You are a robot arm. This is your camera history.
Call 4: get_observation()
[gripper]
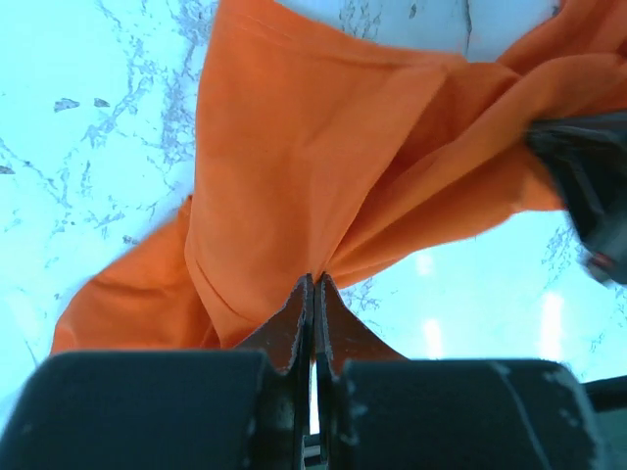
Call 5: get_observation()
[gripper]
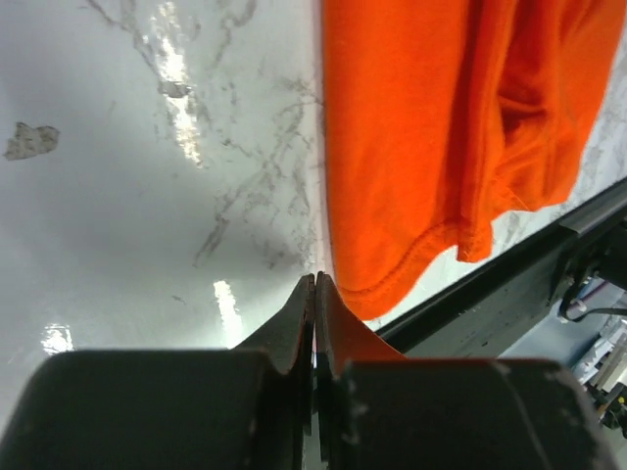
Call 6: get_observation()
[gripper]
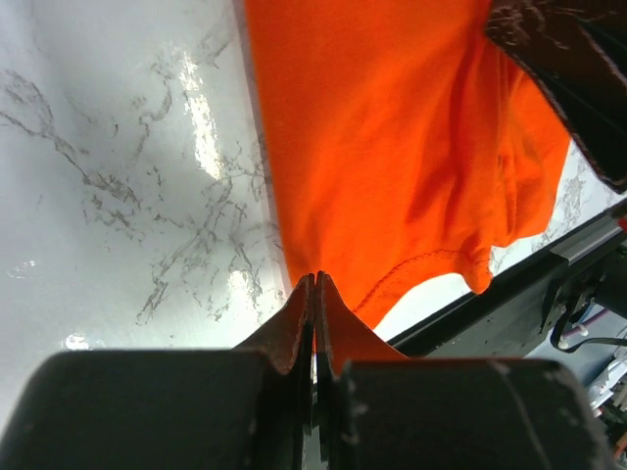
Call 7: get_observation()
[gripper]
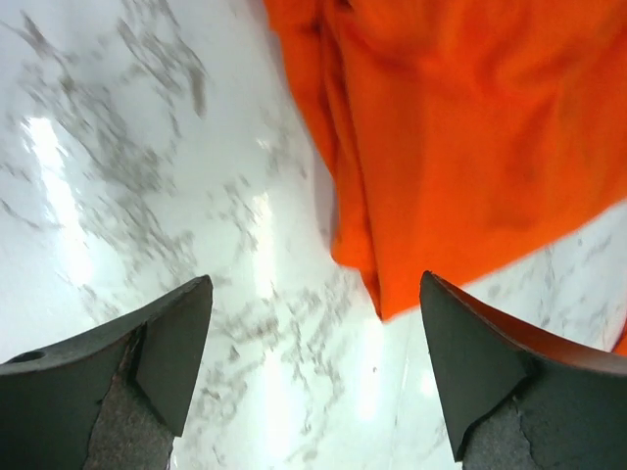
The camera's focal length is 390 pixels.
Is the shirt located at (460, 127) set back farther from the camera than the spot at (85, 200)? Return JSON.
{"result": true}
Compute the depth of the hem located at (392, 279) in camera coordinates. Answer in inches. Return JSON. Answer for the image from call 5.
{"result_in": 6.7}
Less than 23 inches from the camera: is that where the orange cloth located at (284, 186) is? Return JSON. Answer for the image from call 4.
{"result": true}
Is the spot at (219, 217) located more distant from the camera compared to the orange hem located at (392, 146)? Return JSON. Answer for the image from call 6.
{"result": false}
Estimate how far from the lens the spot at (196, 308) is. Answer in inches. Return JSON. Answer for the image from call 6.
{"result_in": 5.8}
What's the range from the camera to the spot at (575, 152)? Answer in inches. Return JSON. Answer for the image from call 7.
{"result_in": 8.3}
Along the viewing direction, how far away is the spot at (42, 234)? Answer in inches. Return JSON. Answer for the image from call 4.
{"result_in": 10.2}
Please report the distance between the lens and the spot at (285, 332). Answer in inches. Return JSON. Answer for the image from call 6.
{"result_in": 3.6}
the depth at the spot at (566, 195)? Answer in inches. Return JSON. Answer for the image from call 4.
{"result_in": 8.0}
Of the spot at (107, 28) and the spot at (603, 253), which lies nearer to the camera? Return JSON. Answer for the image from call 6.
{"result": "spot at (107, 28)"}
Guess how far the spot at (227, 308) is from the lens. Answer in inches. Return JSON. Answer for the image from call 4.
{"result_in": 9.5}
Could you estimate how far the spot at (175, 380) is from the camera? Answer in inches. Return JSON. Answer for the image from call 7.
{"result_in": 4.4}
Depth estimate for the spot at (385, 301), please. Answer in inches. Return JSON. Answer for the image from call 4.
{"result_in": 11.5}
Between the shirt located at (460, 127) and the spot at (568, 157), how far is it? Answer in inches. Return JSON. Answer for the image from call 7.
{"result_in": 2.8}
